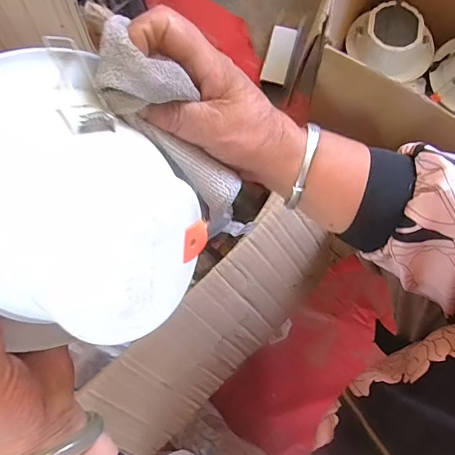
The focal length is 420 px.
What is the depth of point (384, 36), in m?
0.804
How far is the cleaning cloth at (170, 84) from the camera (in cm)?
25.0
